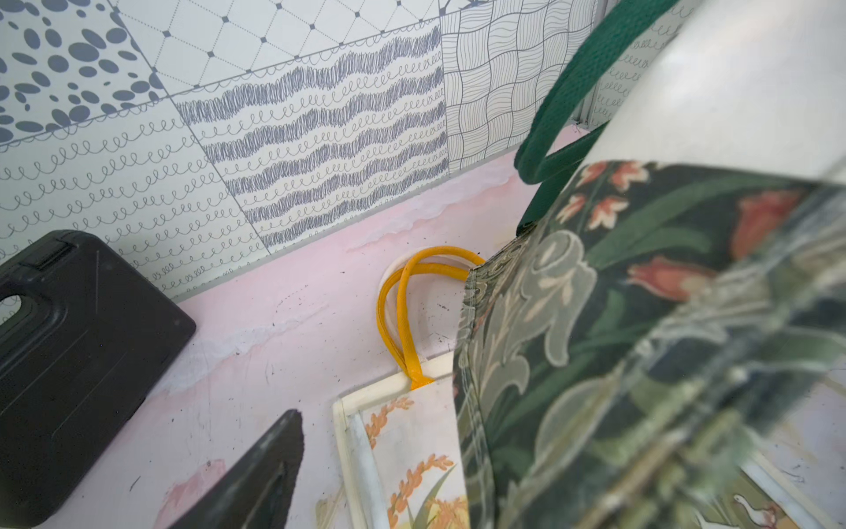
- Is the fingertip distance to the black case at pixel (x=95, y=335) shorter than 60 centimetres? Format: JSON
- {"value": true}
